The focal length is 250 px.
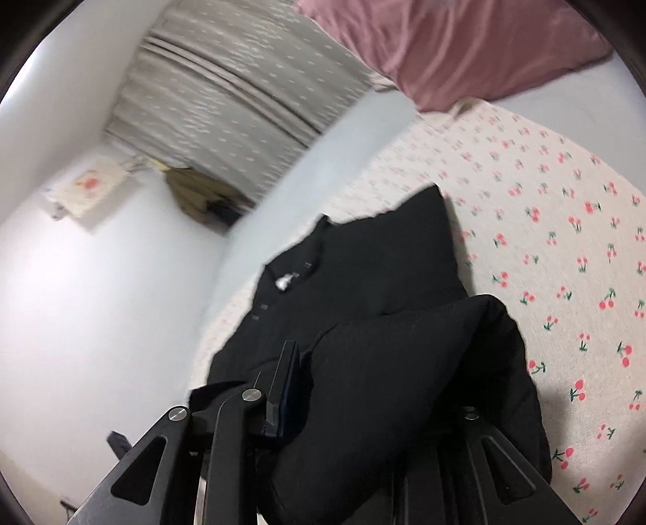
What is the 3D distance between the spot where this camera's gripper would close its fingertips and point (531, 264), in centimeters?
18.6

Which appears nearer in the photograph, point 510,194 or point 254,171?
point 510,194

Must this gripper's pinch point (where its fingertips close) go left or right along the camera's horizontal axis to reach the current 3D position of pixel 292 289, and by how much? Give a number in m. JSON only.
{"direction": "left", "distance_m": 0.055}

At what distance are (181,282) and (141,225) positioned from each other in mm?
675

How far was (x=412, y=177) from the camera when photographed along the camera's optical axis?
0.360 meters

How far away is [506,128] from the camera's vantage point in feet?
0.751

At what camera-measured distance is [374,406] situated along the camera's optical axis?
0.236 ft

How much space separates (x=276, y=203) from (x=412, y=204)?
2.895ft

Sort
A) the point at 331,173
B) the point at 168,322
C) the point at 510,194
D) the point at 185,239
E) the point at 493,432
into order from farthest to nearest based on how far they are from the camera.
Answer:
the point at 185,239 → the point at 168,322 → the point at 331,173 → the point at 510,194 → the point at 493,432

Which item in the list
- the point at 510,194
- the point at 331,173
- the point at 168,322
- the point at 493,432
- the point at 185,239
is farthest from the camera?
the point at 185,239

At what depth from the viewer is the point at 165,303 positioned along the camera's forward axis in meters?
1.579

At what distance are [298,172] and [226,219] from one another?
4.953 ft

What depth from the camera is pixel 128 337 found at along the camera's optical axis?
1237 mm

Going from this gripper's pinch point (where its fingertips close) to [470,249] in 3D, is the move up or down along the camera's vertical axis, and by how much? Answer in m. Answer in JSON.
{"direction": "up", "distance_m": 0.071}

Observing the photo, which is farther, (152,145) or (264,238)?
(152,145)

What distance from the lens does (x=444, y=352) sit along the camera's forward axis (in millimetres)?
75

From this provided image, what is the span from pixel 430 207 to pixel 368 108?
0.824 metres

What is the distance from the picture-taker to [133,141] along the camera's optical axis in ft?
5.716

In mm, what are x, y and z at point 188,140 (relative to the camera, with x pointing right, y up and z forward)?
(-1302, 1371, 1856)

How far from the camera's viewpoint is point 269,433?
66mm

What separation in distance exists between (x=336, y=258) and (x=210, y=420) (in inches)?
12.14

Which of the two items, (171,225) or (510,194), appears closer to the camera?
(510,194)

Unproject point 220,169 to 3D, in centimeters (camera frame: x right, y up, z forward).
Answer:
(-100.4, 110.9, 210.5)

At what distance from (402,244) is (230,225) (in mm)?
2426

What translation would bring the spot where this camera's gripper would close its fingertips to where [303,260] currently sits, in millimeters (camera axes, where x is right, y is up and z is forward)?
(-37, 78, 319)

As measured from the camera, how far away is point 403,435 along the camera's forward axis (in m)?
0.061

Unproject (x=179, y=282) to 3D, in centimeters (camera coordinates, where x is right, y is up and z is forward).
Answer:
(-115.3, 0.7, 175.5)
